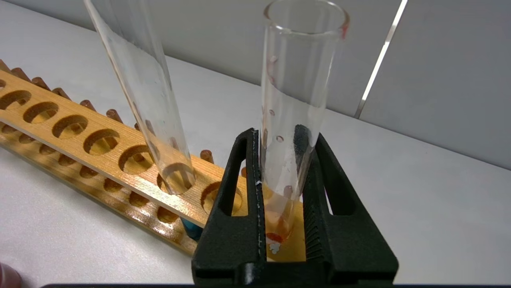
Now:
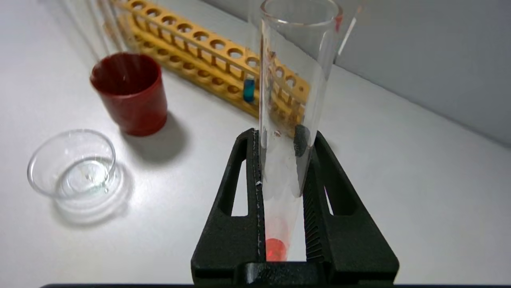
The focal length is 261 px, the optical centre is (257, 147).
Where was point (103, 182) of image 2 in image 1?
out of view
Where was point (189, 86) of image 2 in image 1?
[86, 208]
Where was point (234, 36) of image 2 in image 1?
[182, 94]
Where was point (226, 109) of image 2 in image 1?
[150, 256]
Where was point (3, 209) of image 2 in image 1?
out of view
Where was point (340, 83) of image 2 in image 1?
[366, 152]
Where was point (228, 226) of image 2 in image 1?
on the gripper
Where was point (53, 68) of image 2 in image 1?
out of view
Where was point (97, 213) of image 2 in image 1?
out of view
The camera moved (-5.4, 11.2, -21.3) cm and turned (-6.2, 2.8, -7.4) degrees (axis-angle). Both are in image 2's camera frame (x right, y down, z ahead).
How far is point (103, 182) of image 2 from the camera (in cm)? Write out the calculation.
Match in image 1: out of view, so can't triangulate
Estimated depth ≈ 32.2 cm
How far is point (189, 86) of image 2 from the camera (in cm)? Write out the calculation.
Match in image 1: (86, 208)
Lens distortion: small
Corrected for the turn = (86, 208) rotated by (6.2, -2.8, 7.4) degrees = (65, 157)
Disparity in x = 65 - 189 = -124 px
Pixels from centre = 65 - 257 = -192 px
Depth = (focal length · move right - pixels from centre · move ahead) / disparity = (261 · (-5.4) - (-192) · (-21.3)) / (-124) = (-1409.4 - 4089.6) / (-124) = -5499 / (-124) = 44.3 cm
